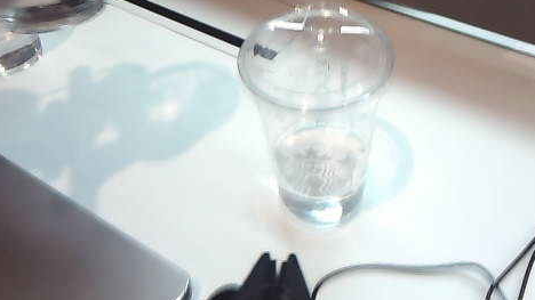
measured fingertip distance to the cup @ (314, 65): 8.5 inches
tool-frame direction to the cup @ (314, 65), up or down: down
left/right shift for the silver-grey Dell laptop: 6.9 inches to the left
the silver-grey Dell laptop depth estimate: 13.5 inches
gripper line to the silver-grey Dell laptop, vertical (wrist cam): 8.4 inches down
